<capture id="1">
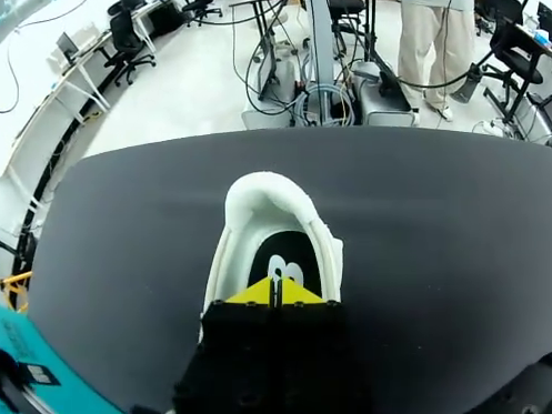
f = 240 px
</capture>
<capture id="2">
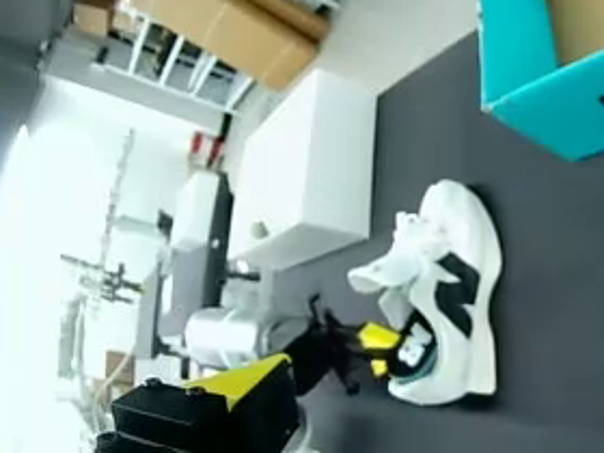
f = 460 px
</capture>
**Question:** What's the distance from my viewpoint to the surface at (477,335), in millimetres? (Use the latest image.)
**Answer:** about 496 millimetres

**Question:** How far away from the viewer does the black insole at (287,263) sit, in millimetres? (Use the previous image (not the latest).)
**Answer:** about 161 millimetres

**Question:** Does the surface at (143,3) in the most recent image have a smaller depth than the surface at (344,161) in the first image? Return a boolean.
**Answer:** false

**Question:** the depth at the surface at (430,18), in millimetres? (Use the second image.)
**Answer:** about 2170 millimetres

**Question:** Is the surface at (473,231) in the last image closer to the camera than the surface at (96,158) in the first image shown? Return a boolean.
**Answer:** false

